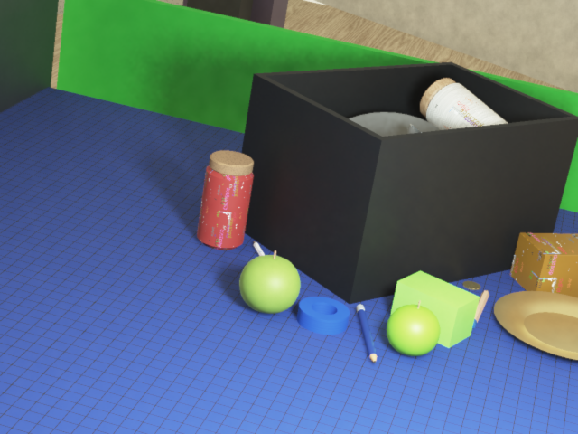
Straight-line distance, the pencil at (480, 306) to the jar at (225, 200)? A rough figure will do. Around 1 ft
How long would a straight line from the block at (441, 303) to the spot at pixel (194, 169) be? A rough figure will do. Around 2 ft
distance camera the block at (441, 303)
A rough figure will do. Around 5 ft
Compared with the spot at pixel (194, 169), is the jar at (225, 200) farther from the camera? No
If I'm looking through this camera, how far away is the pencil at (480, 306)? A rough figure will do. Around 5 ft
